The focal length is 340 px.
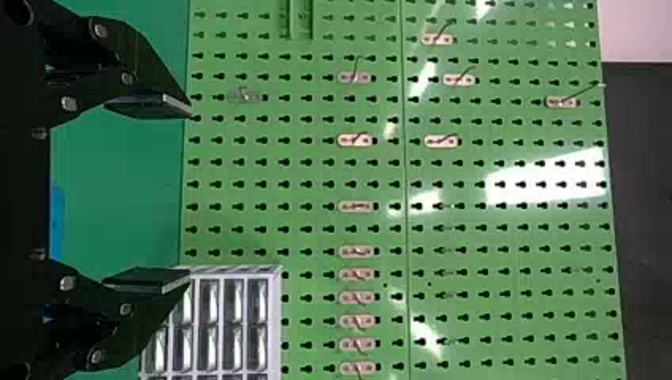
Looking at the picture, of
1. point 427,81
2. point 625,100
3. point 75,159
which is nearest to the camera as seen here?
point 75,159

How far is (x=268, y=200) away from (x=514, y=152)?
57.8 centimetres

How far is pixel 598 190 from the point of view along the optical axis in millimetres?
799

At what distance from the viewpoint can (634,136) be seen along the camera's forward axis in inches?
35.22

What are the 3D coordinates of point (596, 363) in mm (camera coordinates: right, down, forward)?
(590, 386, 764)

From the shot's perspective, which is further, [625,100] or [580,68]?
[625,100]

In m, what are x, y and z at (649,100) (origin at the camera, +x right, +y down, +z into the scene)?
(0.836, -0.245, 0.904)

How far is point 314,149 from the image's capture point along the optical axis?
774 millimetres

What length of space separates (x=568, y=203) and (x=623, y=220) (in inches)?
8.63

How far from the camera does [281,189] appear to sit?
76.0cm

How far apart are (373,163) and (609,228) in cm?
57.2

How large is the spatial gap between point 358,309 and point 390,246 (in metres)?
0.155

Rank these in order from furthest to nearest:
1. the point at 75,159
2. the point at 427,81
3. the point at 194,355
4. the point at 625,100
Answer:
the point at 625,100
the point at 427,81
the point at 194,355
the point at 75,159

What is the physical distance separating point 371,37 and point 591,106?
557 millimetres

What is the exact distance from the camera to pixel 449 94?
80.2 cm

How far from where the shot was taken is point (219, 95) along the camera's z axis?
78.1cm

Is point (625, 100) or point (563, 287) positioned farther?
point (625, 100)

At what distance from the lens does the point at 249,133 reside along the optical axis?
769mm

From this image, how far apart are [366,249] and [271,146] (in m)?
0.313

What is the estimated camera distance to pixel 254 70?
784 mm

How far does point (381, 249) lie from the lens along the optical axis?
760 millimetres

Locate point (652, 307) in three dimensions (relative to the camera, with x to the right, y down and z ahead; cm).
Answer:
(79.7, 29.1, 85.4)

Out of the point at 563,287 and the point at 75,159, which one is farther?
the point at 563,287
